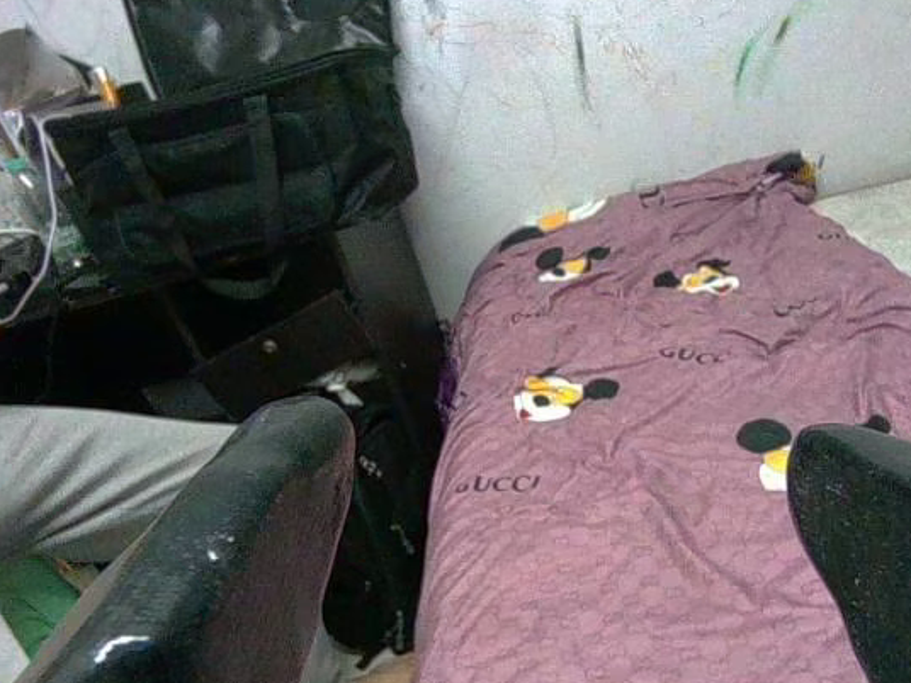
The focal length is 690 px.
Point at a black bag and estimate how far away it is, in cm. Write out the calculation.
Location: (247, 165)
Edges: (74, 210), (406, 130)
Size in pixels = √((406 - 74)² + (210 - 130)²) = 342 px
Actual size ≈ 48.1 cm
Depth = focal length · actual size / size in pixels = 690 · 48.1 / 342 = 97.0 cm
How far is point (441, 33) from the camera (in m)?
1.22
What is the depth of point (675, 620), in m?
0.54
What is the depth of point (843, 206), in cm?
125.8
